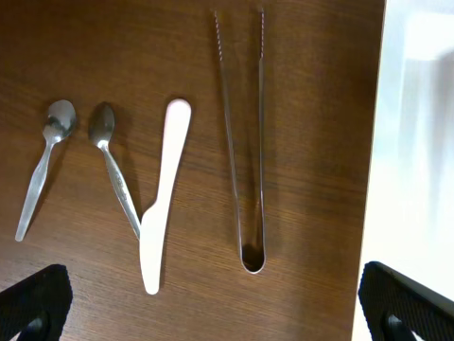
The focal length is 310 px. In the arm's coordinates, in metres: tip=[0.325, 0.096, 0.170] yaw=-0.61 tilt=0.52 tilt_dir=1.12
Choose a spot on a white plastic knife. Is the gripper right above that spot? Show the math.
White plastic knife: at (154, 218)
Spot straight below the gripper: (233, 221)
Error right in the image ~ -0.070 m
Error up in the image ~ 0.001 m
Image right, in the arm's axes = (cos(yaw), sin(yaw)) = (cos(-0.61), sin(-0.61)) = (0.820, -0.573)
Image up, in the arm's axes = (-sin(yaw), cos(yaw)) = (0.573, 0.820)
Move = error right * image right + error up * image up = -0.070 * (0.820, -0.573) + 0.001 * (0.573, 0.820) = (-0.057, 0.041) m
New position = tip + move = (0.325, 0.096) + (-0.057, 0.041) = (0.268, 0.137) m
Distance to move = sqrt((-0.057)**2 + 0.041**2) = 0.070 m
Lined up (within 0.02 m)? 0.070 >= 0.02, so no
